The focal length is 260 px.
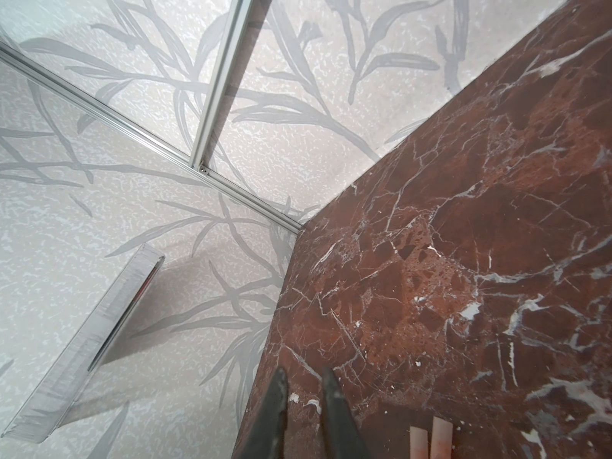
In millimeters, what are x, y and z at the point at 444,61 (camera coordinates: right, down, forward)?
(244, -279, 465)

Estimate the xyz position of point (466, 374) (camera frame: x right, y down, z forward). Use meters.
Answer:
(0.149, 0.127, 0.244)

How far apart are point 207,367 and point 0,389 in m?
0.38

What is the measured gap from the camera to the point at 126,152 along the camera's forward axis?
2.444 ft

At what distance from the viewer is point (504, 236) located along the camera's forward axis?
0.895ft

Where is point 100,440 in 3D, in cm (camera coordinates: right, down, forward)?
(-42.1, 40.6, 51.4)

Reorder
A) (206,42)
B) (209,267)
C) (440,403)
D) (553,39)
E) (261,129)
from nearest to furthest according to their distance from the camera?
(440,403), (553,39), (206,42), (261,129), (209,267)

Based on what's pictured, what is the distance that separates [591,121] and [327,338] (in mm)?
417

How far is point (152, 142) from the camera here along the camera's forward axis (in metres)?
0.77

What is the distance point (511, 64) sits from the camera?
380 mm

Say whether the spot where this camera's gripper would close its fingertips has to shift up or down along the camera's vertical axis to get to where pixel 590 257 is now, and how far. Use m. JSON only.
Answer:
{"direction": "up", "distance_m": 0.030}

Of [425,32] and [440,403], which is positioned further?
[425,32]

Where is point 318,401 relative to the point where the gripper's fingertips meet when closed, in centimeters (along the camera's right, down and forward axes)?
(2.2, 20.0, 30.6)

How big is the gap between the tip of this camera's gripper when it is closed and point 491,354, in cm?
22.6

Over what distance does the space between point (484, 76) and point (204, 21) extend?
0.52m

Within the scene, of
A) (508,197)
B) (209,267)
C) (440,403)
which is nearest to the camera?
(440,403)

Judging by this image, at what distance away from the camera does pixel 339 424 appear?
0.219 ft

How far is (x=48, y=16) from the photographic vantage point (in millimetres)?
577

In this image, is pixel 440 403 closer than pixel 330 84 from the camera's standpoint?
Yes

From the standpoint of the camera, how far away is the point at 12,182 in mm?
586

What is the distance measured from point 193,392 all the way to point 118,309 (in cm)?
26.7

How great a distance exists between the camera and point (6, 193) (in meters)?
0.57

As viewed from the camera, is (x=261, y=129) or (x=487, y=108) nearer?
(x=487, y=108)

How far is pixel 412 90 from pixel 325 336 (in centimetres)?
47.3

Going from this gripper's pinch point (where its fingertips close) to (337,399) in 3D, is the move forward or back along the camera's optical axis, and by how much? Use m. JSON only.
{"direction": "back", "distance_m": 0.018}

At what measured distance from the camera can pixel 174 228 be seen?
2.425ft

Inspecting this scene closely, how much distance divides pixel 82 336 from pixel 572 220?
72.2 centimetres
